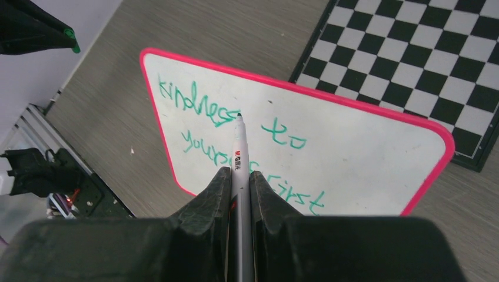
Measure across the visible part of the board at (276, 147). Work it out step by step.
Physical size ≈ 35.0 cm
Endpoints: (156, 117), (429, 185)
Size in the image = √((429 - 156)² + (185 - 117)²) = 281 px
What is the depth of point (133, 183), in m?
0.564
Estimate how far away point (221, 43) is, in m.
0.559
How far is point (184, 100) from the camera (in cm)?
33.2
